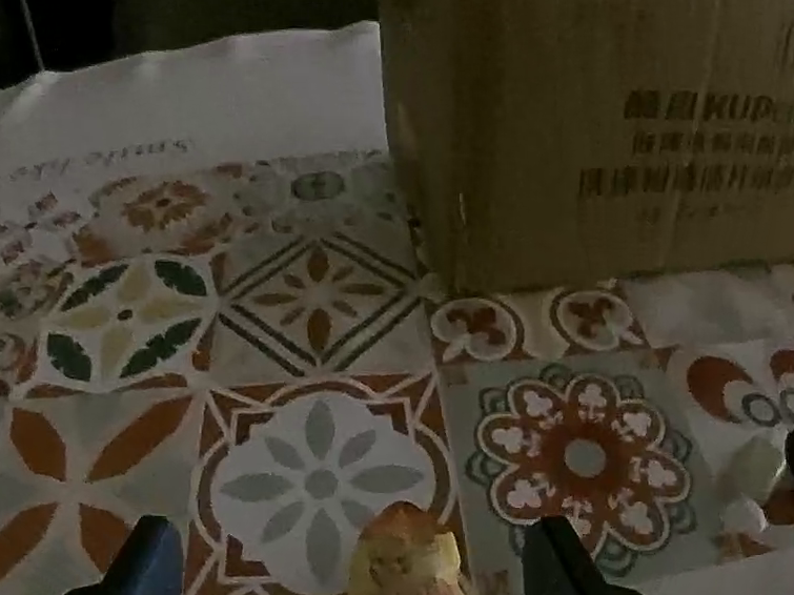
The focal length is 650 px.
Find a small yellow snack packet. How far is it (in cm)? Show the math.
Pixel: (413, 589)
Opposite edges: (347, 580), (463, 580)
Apparent size = 463 - 347 = 116 px
Real size ≈ 3.1 cm
Distance from the camera = focal length * real size / apparent size = 650 * 3.1 / 116 = 17.4 cm
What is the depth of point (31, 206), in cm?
37.2
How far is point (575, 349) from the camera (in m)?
0.245
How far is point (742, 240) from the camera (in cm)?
26.1
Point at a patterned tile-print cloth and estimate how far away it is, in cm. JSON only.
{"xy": [108, 373], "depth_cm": 25.6}
